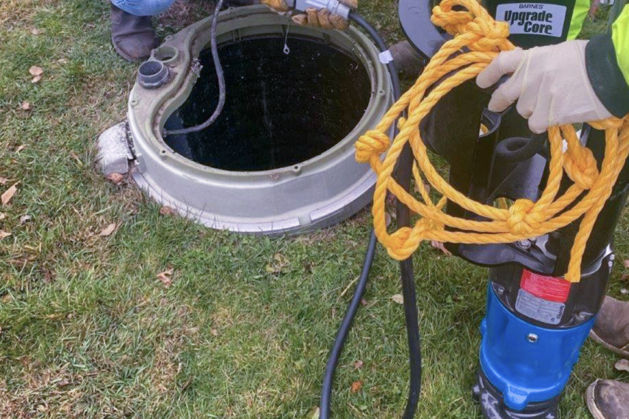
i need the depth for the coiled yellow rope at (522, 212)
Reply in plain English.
Close to 119 cm.
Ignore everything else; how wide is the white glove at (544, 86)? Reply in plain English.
Maybe 11 cm.
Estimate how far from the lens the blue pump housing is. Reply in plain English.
Close to 150 cm.
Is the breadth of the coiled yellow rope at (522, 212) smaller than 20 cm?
No.
